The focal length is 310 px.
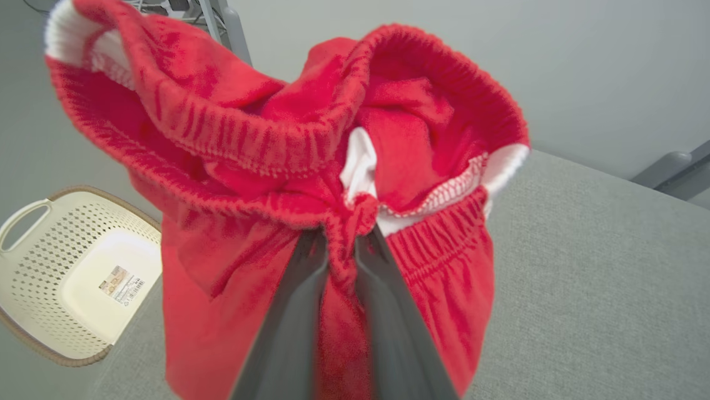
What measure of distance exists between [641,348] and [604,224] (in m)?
0.11

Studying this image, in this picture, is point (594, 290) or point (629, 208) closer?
point (594, 290)

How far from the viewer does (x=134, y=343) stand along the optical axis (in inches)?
9.75

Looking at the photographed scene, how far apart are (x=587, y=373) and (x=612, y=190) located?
0.18m

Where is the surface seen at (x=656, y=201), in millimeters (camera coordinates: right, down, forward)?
(304, 2, 304)

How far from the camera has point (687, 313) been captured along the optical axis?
244mm

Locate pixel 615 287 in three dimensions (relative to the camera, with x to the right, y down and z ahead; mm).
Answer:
(218, 73, 256)

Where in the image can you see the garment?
[300,168]

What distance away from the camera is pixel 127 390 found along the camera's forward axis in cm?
23.5

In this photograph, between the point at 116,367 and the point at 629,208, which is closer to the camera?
the point at 116,367

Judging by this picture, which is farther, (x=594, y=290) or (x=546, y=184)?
(x=546, y=184)

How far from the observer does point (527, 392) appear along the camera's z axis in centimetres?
22.0

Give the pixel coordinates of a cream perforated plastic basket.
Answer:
(75,229)

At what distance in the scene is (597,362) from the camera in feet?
0.75

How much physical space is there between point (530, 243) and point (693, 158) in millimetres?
368

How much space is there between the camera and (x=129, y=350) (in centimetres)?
24.6

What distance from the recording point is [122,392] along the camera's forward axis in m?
0.23

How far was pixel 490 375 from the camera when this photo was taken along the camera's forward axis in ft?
0.74
